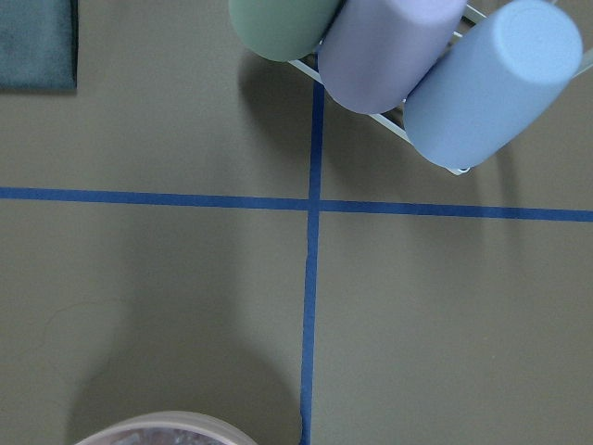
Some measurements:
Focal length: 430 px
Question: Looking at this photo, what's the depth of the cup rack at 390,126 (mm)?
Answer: ~376 millimetres

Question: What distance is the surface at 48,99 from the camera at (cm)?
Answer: ~38.0 centimetres

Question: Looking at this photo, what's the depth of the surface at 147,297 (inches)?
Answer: ~14.7 inches

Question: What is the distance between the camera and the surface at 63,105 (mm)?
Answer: ~380 millimetres

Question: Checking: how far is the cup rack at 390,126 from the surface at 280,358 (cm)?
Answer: ~22.4 centimetres

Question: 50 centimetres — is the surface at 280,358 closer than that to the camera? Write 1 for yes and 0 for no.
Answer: 1

